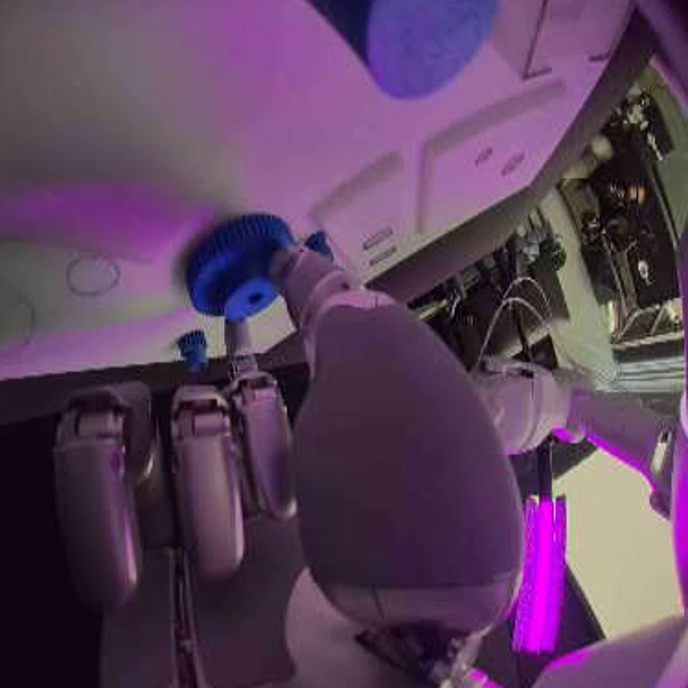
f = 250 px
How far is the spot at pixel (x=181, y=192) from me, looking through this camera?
approx. 69 mm

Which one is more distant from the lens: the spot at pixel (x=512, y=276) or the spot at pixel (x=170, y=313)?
the spot at pixel (x=512, y=276)

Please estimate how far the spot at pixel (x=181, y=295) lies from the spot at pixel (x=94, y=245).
approx. 63 mm

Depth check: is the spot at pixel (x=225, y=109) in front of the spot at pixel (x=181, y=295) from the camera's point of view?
yes

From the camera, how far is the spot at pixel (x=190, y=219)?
approx. 82 mm

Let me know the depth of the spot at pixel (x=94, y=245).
approx. 57 mm

